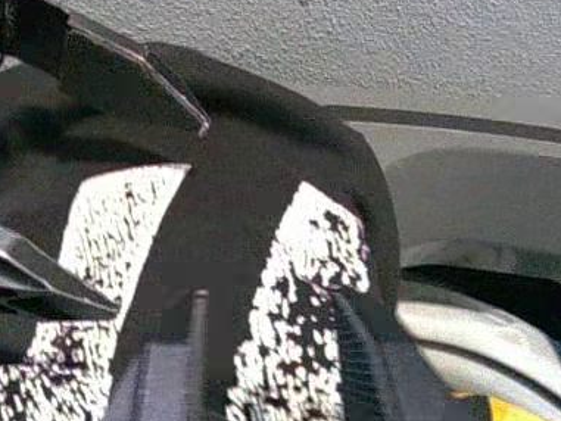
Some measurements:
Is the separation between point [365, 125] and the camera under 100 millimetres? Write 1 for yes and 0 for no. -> 0
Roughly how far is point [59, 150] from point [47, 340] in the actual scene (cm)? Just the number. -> 7.2
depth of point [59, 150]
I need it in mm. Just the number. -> 207
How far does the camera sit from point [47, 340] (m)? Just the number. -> 0.169
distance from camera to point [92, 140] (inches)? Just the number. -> 8.2
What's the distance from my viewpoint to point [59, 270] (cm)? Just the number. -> 13.5
